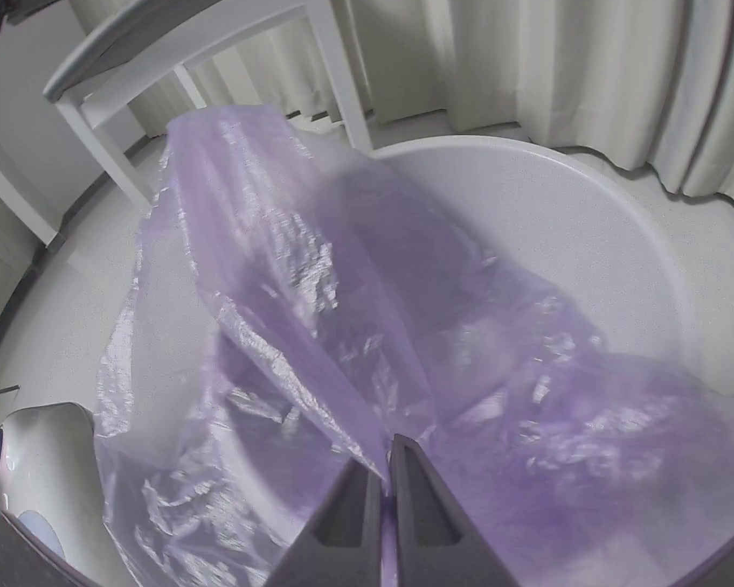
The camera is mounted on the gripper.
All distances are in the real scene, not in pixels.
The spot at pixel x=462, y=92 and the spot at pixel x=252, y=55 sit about 75.4 centimetres from each other.
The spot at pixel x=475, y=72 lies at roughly 46.7 centimetres from the camera.
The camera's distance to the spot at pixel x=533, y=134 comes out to 48.5 centimetres.
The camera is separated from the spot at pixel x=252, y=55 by 74.3 centimetres.
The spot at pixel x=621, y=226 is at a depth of 11.2 centimetres.
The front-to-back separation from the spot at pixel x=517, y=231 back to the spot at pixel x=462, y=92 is 31.3 centimetres.
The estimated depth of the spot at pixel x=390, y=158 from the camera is 18.0 centimetres.
